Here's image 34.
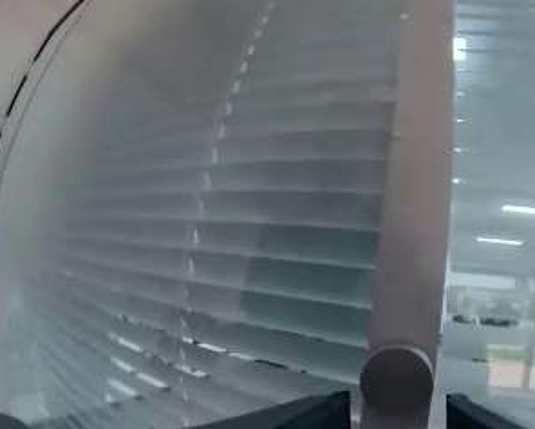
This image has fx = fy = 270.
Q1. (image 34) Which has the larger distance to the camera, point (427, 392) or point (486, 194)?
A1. Point (486, 194).

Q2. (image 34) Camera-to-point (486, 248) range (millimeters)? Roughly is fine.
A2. 110 mm.

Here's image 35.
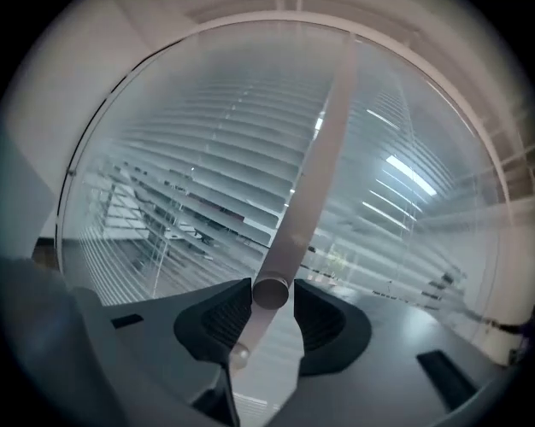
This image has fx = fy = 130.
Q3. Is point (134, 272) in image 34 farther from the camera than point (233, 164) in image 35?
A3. Yes.

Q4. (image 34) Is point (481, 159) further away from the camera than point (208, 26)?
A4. No.

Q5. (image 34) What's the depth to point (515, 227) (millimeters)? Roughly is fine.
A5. 104 mm.

